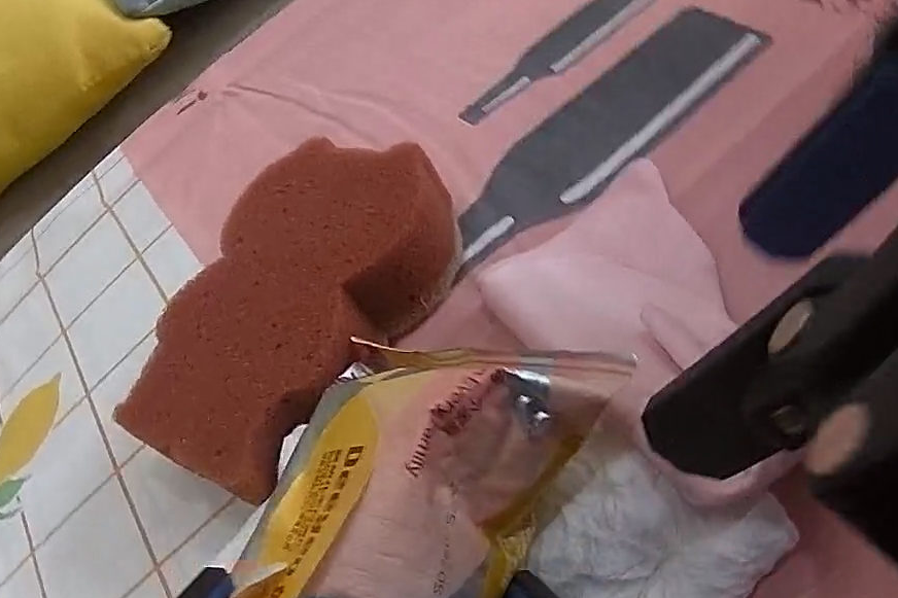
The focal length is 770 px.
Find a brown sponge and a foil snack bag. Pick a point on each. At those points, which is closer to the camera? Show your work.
Brown sponge: at (341, 242), depth ≈ 22.6 cm
Foil snack bag: at (392, 535), depth ≈ 13.7 cm
Comparison: 13.7 < 22.6
Closer: foil snack bag
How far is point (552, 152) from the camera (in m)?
0.249
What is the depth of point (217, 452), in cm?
21.0
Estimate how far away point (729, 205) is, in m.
0.207
